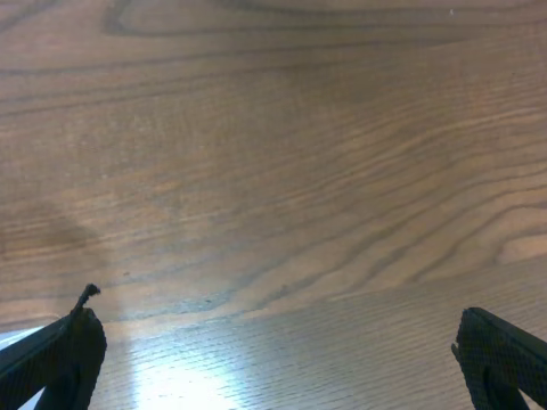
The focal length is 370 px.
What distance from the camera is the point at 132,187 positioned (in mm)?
301

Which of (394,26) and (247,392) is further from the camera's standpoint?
(394,26)

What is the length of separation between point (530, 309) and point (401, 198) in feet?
0.474

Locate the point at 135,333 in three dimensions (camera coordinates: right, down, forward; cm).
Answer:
(-11.0, 10.2, 29.6)

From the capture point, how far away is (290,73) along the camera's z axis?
0.310m

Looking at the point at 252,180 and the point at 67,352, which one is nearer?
the point at 67,352

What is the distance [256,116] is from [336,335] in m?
0.191

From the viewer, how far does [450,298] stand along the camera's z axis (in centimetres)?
30.6

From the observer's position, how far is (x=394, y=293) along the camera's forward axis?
11.97 inches

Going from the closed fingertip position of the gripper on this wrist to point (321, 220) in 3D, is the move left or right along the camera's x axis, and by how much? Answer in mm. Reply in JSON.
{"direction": "right", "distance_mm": 39}

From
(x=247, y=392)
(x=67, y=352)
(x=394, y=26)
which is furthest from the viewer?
(x=394, y=26)

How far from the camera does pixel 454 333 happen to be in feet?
0.999

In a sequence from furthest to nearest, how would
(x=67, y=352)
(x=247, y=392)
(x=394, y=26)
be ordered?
(x=394, y=26) > (x=247, y=392) > (x=67, y=352)

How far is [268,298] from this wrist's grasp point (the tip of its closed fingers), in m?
0.209

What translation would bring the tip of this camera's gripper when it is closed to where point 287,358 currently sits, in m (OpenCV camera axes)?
(0.011, 0.089, 0.203)

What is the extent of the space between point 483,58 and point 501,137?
0.232 ft

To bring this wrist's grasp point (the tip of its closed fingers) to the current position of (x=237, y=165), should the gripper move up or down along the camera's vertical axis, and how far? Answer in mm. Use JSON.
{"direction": "up", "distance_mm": 67}

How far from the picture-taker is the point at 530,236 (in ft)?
1.023

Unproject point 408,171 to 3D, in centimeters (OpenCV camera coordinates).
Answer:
(11.4, -2.8, 31.0)

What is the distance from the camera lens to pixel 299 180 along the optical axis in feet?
1.004

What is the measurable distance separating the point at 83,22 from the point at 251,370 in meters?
0.318

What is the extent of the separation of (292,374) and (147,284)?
137 mm

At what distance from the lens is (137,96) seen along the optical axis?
30.5 centimetres

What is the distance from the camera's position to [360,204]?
30.7 centimetres

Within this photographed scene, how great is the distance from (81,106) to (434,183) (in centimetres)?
30.1

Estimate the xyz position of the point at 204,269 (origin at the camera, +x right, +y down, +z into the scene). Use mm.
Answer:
(-55, 52, 300)
